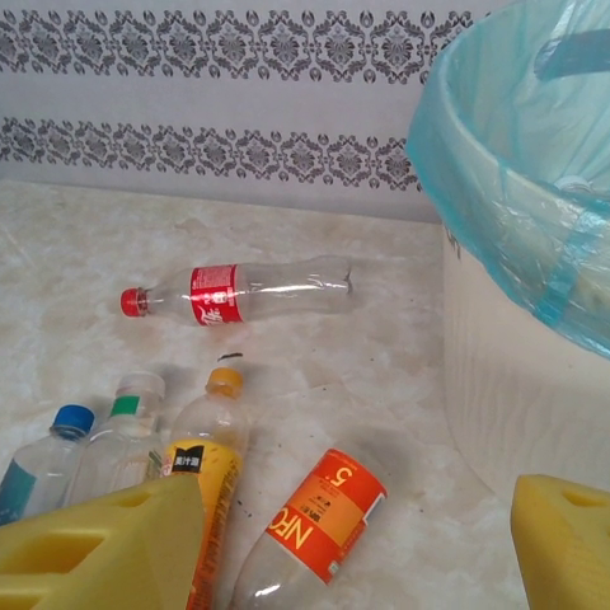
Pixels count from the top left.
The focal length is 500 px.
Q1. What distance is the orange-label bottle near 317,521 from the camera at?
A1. 13 in.

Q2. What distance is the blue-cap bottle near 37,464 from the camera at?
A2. 16 in.

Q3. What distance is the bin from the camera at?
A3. 9 in.

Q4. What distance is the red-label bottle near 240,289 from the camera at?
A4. 20 in.

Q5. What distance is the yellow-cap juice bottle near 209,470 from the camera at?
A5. 15 in.

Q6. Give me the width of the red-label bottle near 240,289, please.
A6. 2 in.

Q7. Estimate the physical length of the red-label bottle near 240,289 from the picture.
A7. 10 in.

